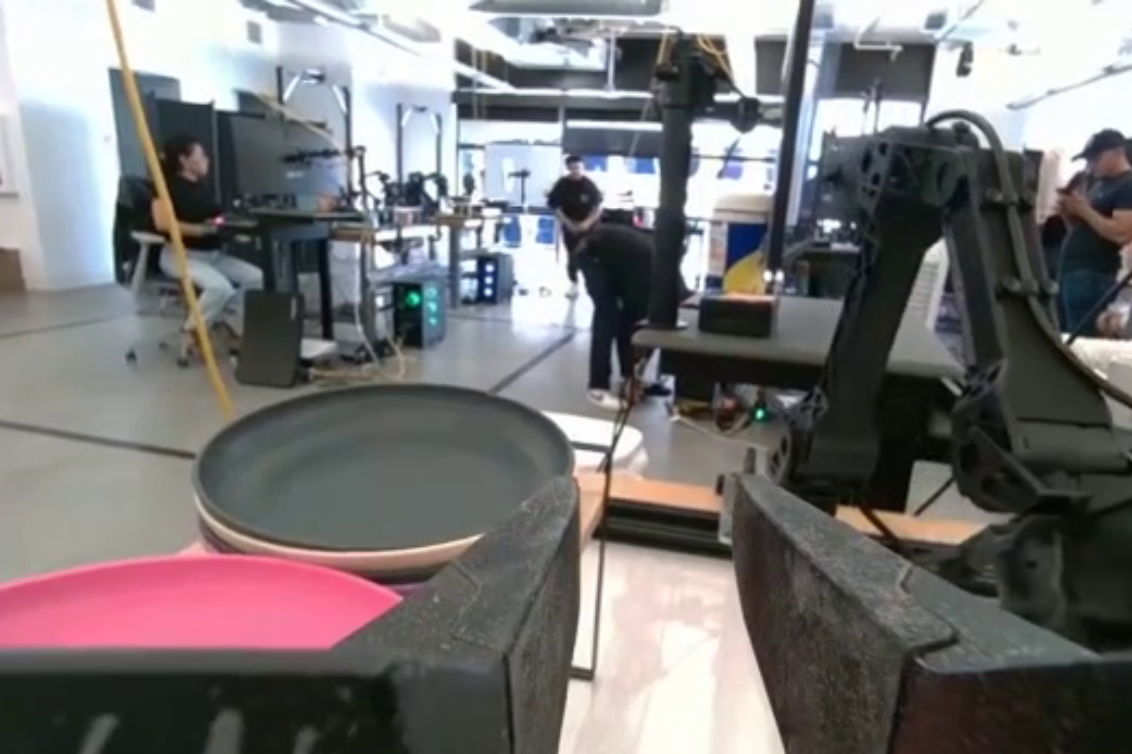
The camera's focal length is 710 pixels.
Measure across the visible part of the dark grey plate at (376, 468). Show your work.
Actual size ≈ 19.1 cm
Edge pixels: (196, 468), (572, 468)
Size in the image = 572 - 196 = 376 px
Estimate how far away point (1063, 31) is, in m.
4.87
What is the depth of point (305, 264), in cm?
433.1
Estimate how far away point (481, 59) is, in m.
5.32
